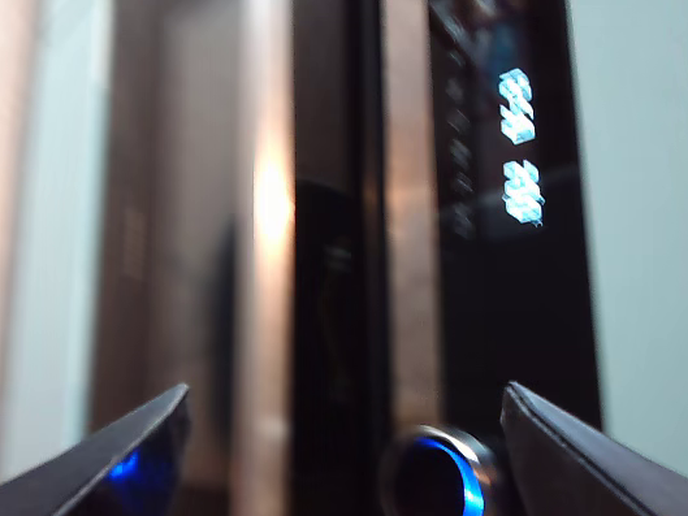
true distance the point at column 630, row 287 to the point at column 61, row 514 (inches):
7.3
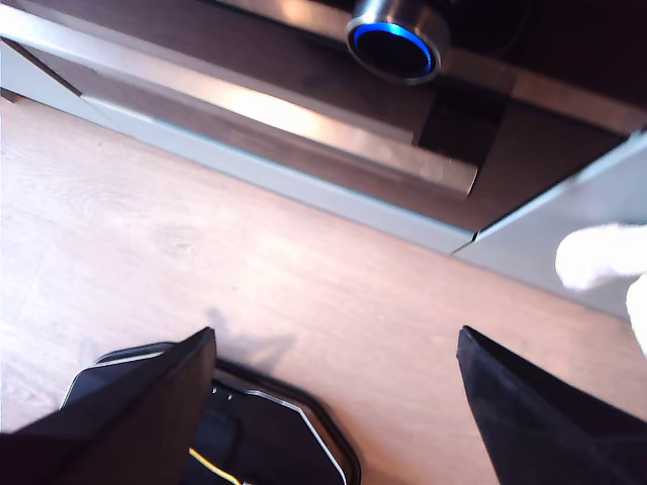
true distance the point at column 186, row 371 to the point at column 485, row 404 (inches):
2.8
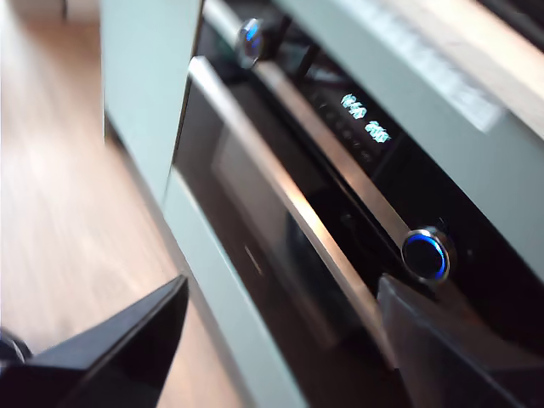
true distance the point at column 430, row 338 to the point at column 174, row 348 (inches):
2.9
